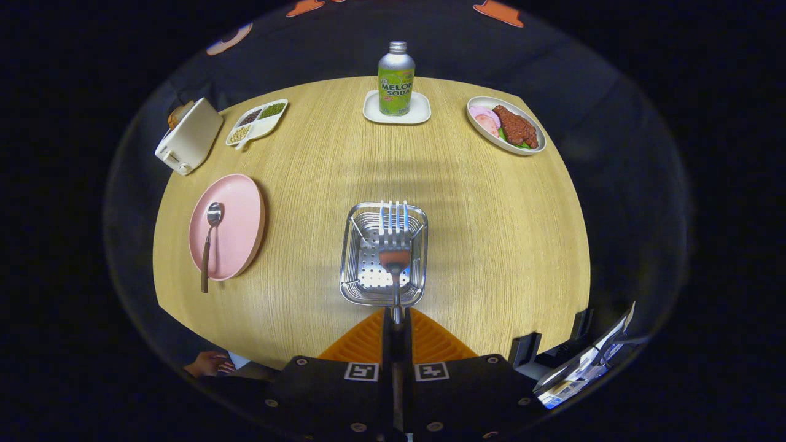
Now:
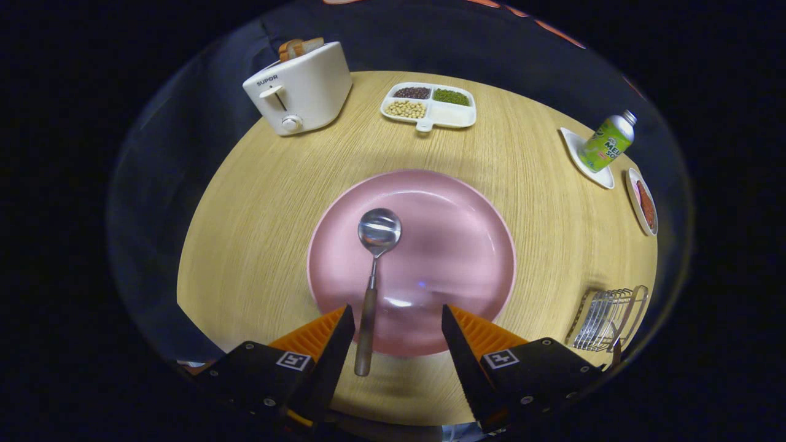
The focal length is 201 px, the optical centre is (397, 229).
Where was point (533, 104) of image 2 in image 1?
[357, 81]
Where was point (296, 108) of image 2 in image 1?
[183, 158]
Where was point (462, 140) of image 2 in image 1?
[266, 143]
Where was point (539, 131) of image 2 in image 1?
[341, 105]
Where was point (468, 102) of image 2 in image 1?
[282, 109]
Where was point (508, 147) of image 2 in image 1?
[297, 133]
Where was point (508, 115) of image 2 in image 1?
[316, 103]
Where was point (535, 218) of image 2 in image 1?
[300, 179]
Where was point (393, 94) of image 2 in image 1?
[238, 125]
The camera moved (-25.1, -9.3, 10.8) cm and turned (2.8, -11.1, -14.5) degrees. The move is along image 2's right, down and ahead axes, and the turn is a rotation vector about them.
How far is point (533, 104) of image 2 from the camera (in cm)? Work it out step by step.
Match in image 1: (357, 81)
Lens distortion: too large to triangulate
Depth by eye ≈ 31.5 cm
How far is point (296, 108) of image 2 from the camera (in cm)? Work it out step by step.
Match in image 1: (183, 158)
Lens distortion: too large to triangulate
Depth by eye ≈ 21.6 cm
